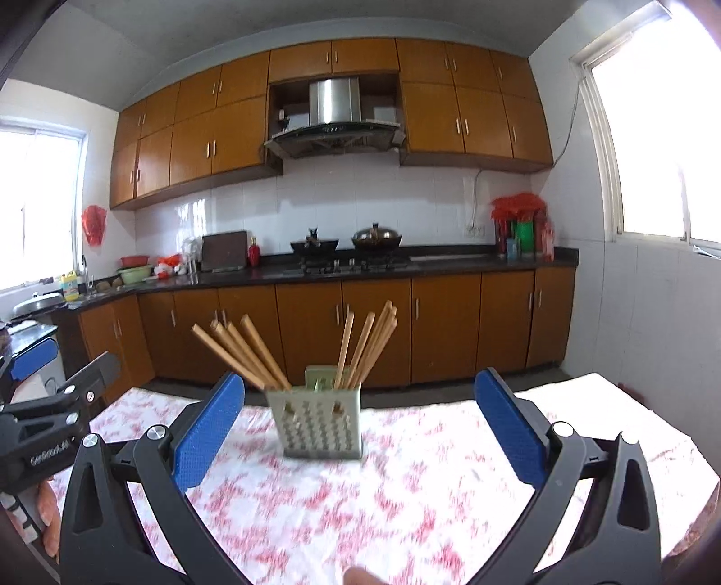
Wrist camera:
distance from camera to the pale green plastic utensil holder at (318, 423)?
0.36m or so.
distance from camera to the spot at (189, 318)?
1.55m or so.
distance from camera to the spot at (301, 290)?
1.50m or so.
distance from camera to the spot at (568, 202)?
1.43m or so.
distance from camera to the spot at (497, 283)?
1.46m or so.
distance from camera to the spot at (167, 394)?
1.52m or so.
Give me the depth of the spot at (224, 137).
The spot at (224, 137) sits about 1.51m away.
